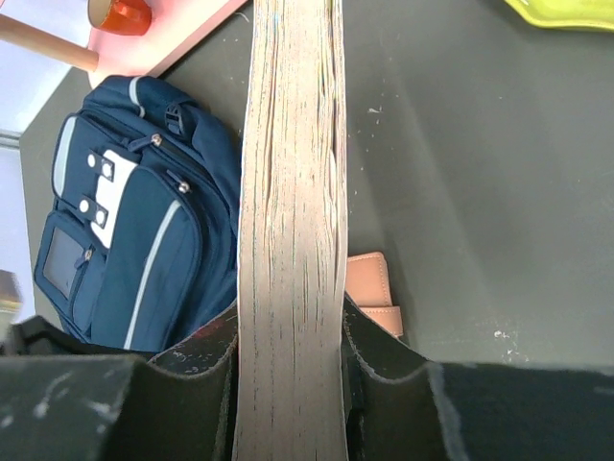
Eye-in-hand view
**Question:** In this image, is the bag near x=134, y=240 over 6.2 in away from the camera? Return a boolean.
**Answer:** true

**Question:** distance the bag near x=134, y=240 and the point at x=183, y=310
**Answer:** 4 in

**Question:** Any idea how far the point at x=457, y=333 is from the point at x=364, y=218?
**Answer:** 5 in

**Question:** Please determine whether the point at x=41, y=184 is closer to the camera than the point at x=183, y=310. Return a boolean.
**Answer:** false

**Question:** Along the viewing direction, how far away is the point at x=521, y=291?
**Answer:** 10 in

